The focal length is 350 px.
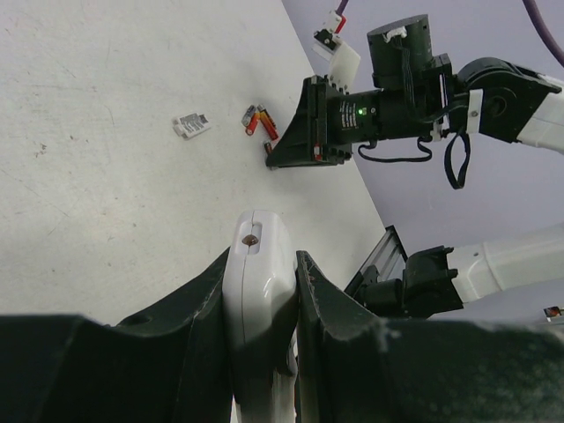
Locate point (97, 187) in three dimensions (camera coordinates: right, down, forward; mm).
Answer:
(-139, -21, 261)

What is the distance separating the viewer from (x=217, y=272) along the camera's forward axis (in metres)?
0.112

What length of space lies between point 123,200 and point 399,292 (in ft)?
1.293

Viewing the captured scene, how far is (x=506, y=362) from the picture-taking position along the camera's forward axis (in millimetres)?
31

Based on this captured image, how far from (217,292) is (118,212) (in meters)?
0.205

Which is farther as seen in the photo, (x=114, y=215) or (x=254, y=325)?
(x=114, y=215)

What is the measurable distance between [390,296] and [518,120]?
284mm

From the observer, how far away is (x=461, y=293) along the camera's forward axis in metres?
0.446

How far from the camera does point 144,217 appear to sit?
286 mm

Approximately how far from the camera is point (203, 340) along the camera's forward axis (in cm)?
7.5

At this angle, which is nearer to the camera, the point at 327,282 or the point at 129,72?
the point at 327,282

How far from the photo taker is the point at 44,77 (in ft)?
0.843

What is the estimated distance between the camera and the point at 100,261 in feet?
0.799

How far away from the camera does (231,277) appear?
0.315 feet

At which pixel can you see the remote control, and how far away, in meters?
[263, 230], 0.112 meters

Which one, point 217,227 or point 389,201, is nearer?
point 217,227

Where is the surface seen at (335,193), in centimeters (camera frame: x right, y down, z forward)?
(9.9, -4.0, 62.2)

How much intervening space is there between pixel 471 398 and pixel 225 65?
0.503 metres
